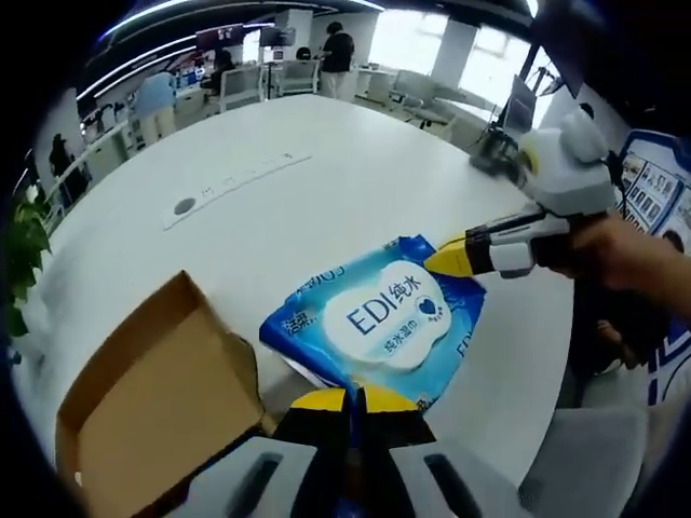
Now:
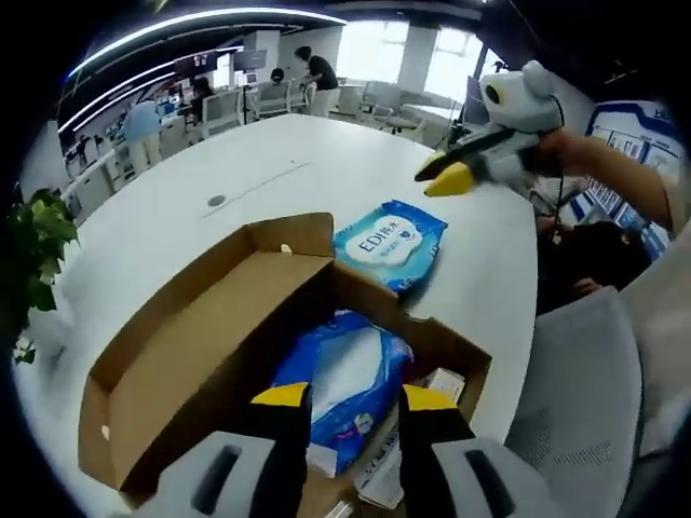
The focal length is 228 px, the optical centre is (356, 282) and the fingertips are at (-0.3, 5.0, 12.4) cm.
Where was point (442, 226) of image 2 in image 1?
[480, 297]
